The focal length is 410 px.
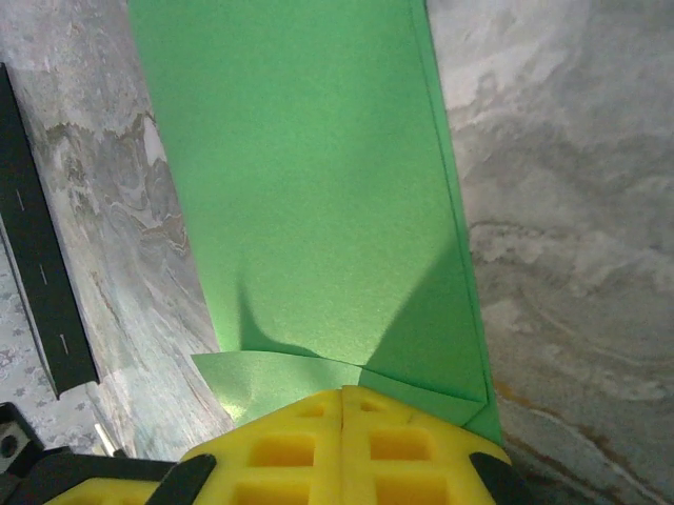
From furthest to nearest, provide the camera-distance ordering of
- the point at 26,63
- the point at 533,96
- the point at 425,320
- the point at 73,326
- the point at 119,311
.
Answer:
the point at 73,326, the point at 26,63, the point at 119,311, the point at 425,320, the point at 533,96

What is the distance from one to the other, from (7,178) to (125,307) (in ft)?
0.914

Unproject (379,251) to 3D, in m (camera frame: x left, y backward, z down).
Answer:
(-0.008, -0.076, 0.000)

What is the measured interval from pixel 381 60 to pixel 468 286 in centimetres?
3.8

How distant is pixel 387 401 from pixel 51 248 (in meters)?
0.479

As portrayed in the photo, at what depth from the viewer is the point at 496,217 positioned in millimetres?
57

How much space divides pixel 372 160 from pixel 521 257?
0.030 meters

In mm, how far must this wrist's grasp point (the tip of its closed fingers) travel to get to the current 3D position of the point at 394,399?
15

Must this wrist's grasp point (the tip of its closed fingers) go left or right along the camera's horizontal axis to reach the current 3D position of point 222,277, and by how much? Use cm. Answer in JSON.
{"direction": "left", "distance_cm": 3.8}

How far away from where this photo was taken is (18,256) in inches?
16.74

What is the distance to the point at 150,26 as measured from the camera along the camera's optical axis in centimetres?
12.8

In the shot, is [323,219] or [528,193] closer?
[528,193]

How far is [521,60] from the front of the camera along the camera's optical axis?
0.163 ft

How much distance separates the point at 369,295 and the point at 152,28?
4.42 inches

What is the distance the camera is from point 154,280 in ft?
0.643

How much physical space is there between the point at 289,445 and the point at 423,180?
0.166 ft

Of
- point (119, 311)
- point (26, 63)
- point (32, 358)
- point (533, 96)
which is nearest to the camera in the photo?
point (533, 96)

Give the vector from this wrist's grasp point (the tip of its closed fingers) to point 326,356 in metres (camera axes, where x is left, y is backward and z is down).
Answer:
(0.004, -0.004, -0.011)

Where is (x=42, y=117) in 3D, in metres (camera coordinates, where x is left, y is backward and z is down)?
(0.238, -0.328, -0.110)

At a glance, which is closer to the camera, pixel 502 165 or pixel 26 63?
pixel 502 165

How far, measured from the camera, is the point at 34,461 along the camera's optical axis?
0.126 meters

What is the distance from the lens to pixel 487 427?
0.221 feet

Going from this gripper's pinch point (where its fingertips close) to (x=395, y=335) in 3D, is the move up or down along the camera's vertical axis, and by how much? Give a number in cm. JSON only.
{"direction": "up", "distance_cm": 2.0}

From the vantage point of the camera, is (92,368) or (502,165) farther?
(92,368)

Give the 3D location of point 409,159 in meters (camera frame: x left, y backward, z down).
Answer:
(-0.011, -0.066, -0.015)

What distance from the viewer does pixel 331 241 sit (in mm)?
85

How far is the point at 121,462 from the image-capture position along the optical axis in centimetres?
10.3
